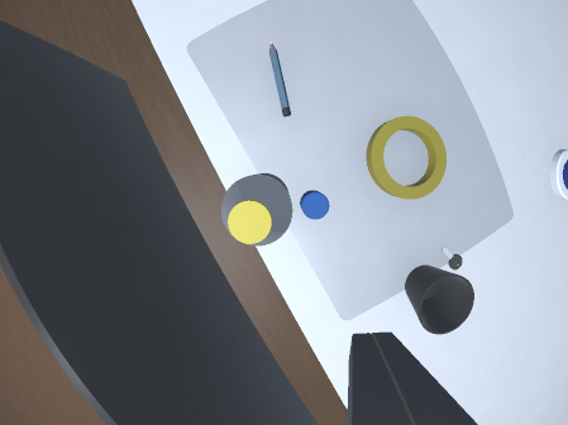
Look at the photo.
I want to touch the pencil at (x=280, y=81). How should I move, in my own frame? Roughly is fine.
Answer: It's 3cm left, 15cm up and 33cm forward.
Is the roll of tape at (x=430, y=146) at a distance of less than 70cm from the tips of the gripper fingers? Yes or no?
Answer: yes
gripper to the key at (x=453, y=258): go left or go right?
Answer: For the key at (x=453, y=258), it's right.
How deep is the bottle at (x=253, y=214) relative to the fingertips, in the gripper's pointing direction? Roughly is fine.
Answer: The bottle at (x=253, y=214) is 13cm ahead.
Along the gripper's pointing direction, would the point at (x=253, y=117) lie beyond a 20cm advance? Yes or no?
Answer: yes
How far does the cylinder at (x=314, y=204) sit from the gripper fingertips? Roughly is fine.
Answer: 30cm away.
